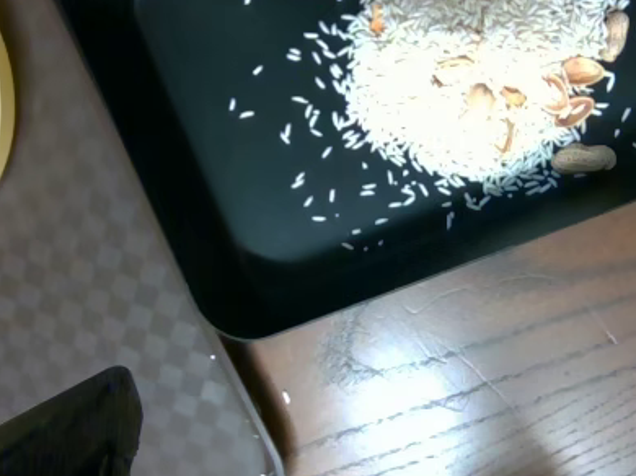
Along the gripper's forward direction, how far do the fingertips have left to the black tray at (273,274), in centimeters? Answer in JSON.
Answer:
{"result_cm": 15.9}
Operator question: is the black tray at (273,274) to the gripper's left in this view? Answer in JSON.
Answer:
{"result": true}
